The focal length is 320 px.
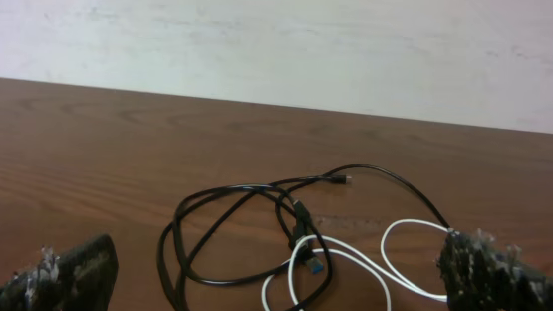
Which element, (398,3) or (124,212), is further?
(398,3)

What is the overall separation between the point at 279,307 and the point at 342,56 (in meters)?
0.42

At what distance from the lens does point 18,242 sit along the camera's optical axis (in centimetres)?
30.9

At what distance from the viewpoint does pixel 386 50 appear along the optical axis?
53.7cm

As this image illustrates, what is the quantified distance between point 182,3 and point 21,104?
1.136ft

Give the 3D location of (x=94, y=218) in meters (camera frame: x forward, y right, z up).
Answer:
(0.343, -0.195, -0.068)

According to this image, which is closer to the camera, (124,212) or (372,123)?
(124,212)

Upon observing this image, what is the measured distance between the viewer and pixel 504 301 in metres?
0.07

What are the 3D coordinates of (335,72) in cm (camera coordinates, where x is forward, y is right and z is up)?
(56.7, 10.3, 14.6)

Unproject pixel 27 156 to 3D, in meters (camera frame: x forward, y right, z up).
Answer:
(0.433, -0.340, -0.002)

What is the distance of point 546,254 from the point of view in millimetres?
329

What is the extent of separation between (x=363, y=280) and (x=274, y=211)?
11.9 centimetres

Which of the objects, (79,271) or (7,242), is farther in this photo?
(7,242)

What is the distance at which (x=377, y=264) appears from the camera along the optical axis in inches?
12.15

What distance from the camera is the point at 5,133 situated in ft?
1.59

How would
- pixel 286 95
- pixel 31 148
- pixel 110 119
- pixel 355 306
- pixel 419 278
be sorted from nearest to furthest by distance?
pixel 355 306 → pixel 419 278 → pixel 31 148 → pixel 110 119 → pixel 286 95

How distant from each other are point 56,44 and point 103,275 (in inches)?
27.94

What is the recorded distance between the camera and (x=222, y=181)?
408 mm

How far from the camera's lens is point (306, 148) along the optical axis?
0.49 m

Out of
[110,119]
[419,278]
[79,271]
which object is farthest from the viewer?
[110,119]

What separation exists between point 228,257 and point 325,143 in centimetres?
25.6

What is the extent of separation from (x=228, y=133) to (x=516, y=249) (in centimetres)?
39.3

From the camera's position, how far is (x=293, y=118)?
1.877 feet
